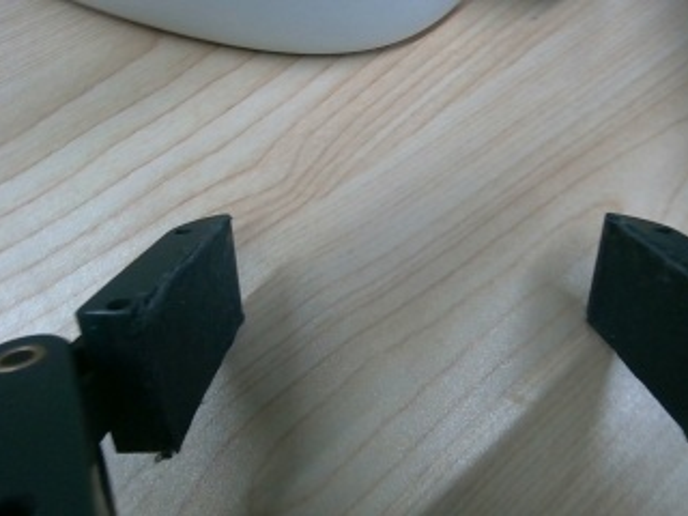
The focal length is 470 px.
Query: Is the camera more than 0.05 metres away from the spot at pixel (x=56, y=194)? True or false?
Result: True.
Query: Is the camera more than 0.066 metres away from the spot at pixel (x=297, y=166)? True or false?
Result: True.
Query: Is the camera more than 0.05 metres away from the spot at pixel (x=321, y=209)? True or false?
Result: True.
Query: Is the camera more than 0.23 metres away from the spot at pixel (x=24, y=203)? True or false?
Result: False.
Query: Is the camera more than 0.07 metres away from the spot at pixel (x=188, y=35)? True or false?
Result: True.
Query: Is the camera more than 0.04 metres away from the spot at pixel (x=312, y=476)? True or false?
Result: True.
